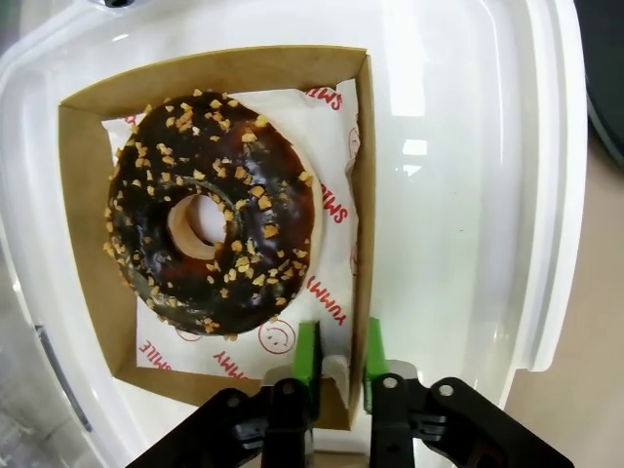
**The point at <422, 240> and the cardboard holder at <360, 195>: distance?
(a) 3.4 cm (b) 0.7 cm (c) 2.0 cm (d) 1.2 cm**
a

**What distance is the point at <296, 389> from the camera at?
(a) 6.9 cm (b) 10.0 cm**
b

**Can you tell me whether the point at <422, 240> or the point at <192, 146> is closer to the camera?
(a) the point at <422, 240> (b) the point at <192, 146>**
b

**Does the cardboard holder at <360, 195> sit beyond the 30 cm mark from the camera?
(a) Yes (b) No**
b

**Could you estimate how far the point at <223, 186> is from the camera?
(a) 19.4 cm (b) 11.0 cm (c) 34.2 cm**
b

